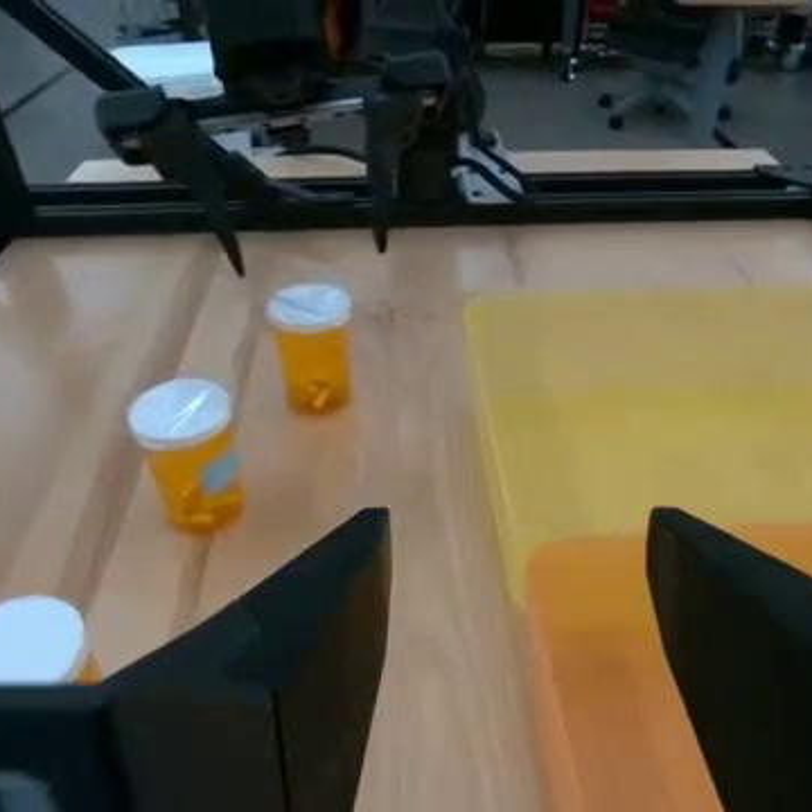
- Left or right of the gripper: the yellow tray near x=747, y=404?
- right
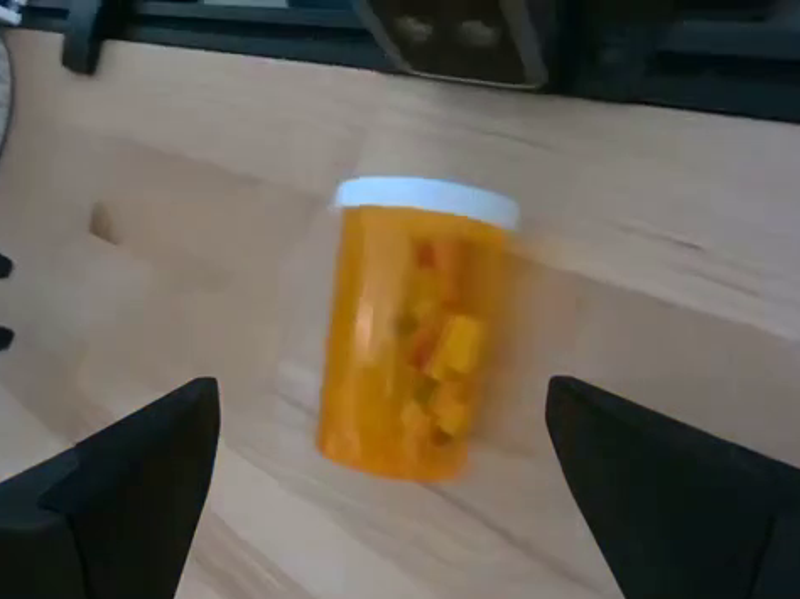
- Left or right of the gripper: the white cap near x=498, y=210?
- right
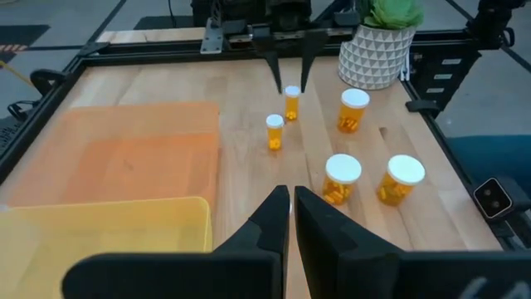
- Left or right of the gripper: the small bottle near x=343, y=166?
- right
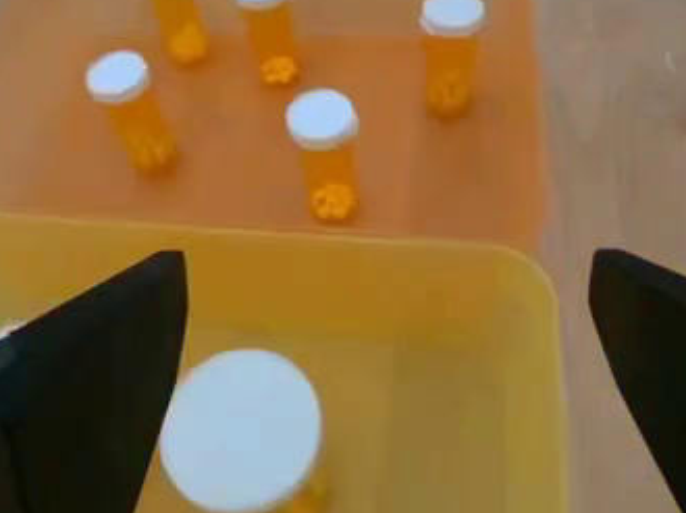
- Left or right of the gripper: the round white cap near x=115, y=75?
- left
